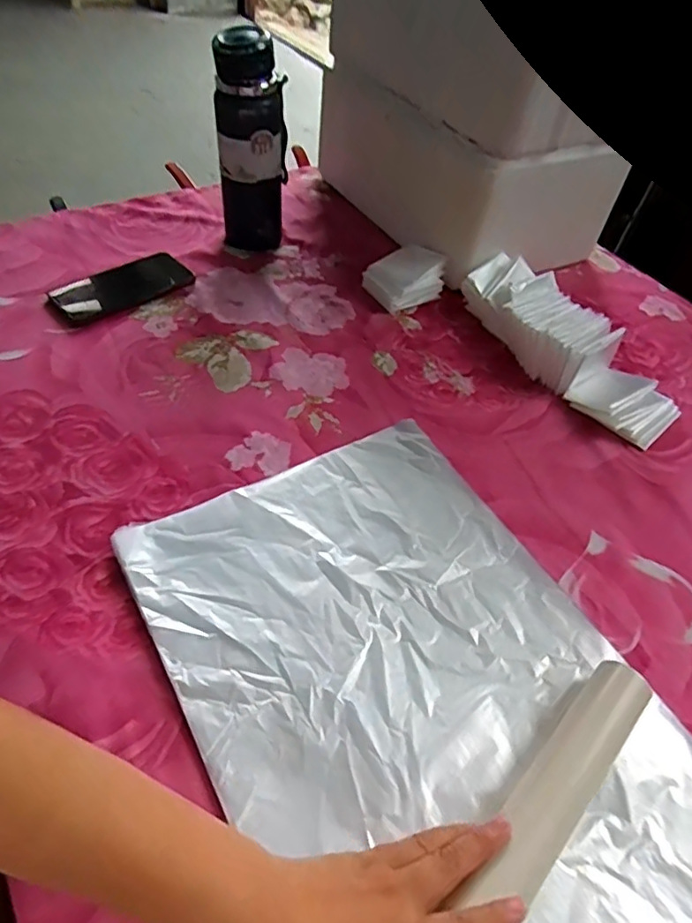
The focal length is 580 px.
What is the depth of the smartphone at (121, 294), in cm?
71.2
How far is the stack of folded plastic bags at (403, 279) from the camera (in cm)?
74.7
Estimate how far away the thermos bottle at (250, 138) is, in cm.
71.1
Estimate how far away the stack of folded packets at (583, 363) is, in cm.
68.3
